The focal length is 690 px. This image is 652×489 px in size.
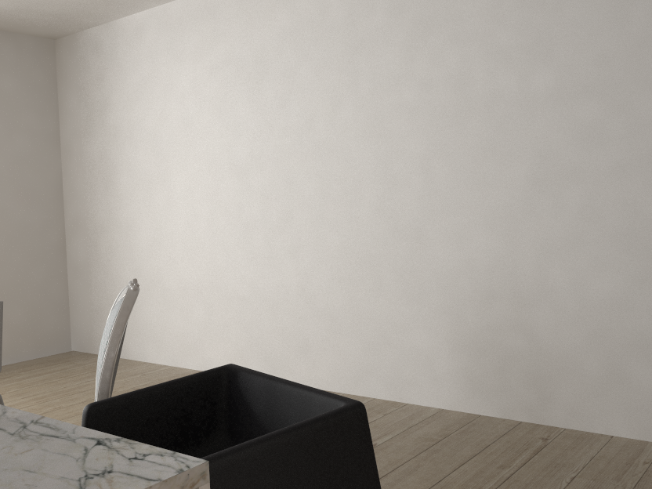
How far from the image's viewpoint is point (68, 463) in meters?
1.22

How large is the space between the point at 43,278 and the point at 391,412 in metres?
3.00

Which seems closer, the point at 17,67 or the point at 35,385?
the point at 35,385

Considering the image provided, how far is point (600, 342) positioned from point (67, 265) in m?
3.88

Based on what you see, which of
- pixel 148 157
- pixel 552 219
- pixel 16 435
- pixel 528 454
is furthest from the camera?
pixel 148 157

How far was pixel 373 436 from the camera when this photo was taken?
308cm

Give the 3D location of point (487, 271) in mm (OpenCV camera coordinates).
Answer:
(746, 125, 3255)

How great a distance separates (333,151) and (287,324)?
1.03m

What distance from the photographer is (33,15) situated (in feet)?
14.8

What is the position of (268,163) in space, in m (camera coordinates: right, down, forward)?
(-0.33, -0.47, 4.00)

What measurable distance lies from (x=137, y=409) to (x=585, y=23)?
93.2 inches

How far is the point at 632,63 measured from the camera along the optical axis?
2824 mm

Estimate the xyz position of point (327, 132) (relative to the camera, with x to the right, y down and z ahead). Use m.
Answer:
(0.01, -0.61, 3.73)

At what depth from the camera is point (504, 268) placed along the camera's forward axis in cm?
320

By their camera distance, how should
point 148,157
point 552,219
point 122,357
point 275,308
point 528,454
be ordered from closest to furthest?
point 528,454 → point 552,219 → point 275,308 → point 148,157 → point 122,357

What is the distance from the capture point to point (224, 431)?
1.88 meters

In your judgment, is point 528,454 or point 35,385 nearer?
point 528,454

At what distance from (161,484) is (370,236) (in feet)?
8.47

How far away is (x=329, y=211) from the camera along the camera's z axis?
376 centimetres

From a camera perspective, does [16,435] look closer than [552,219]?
Yes

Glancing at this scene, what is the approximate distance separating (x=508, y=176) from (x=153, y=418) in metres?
2.02

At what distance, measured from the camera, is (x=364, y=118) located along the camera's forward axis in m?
3.59

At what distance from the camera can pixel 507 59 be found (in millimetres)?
3124
